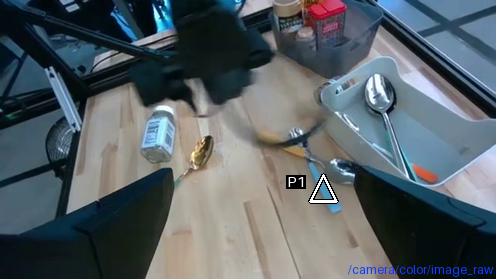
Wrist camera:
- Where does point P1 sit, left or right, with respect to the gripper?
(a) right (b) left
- a
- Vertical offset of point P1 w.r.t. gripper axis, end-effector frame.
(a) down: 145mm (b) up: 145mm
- a
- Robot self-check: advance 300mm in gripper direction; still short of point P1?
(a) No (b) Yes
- a
